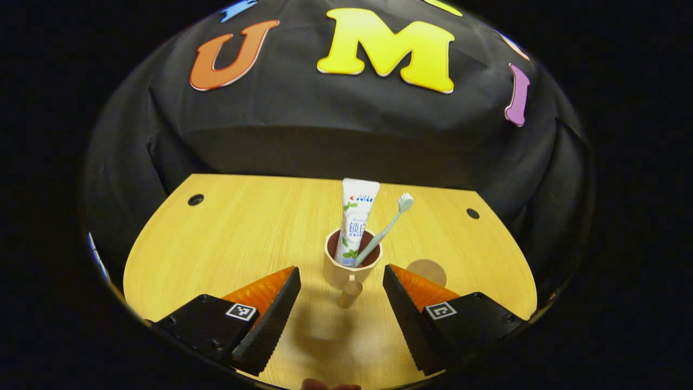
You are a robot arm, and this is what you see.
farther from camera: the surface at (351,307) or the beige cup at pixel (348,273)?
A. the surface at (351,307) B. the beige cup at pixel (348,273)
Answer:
A. the surface at (351,307)
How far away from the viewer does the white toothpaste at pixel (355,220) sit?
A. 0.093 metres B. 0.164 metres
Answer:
B. 0.164 metres
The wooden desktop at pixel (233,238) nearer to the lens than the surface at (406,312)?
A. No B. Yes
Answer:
A. No
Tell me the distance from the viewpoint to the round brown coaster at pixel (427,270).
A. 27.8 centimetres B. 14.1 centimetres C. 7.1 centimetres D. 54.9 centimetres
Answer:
A. 27.8 centimetres
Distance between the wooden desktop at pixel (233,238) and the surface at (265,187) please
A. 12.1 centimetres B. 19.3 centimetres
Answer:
B. 19.3 centimetres
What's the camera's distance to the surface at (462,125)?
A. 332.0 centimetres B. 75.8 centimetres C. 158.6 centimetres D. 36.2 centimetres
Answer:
D. 36.2 centimetres
